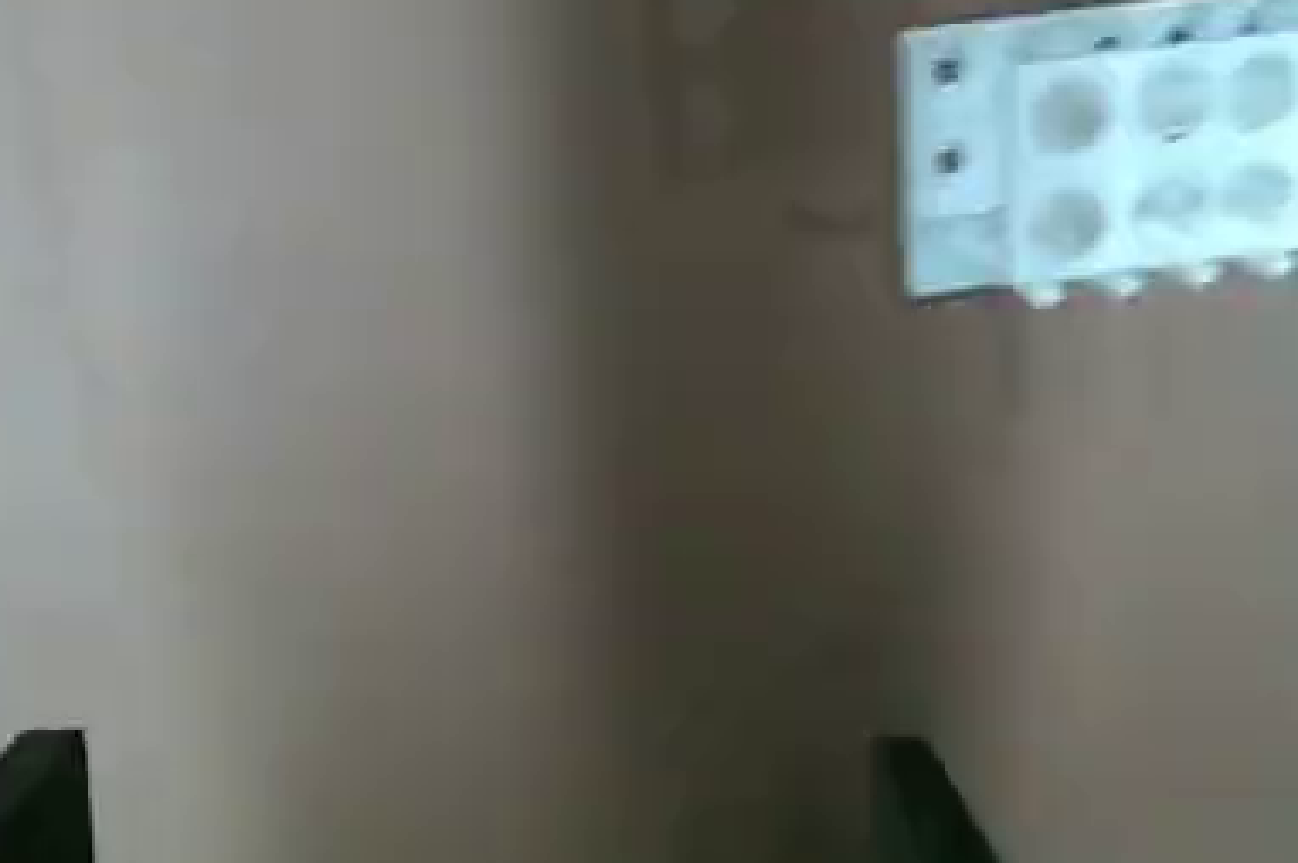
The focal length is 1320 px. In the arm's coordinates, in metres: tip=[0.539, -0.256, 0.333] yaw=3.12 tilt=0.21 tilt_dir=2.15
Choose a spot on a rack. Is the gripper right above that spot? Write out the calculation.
Rack: pixel (1248, 144)
Going straight down, the gripper lands at: (434, 193)
Gap right in the picture ≈ 0.244 m
Gap up in the picture ≈ 0.029 m
Picture right, in the arm's axes = (cos(yaw), sin(yaw)) = (cos(3.12), sin(3.12)) = (-1.000, 0.022)
Picture up, in the arm's axes = (-sin(yaw), cos(yaw)) = (-0.022, -1.000)
Move = gap right × picture right + gap up × picture up = 0.244 × (-1.000, 0.022) + 0.029 × (-0.022, -1.000) = (-0.245, -0.024) m
Target = tip + move = (0.539, -0.256) + (-0.245, -0.024) = (0.294, -0.280) m
Length of the move = √((-0.245)² + (-0.024)²) = 0.246 m
Lined up (within 0.02 m)? 0.246 ≥ 0.02, so no
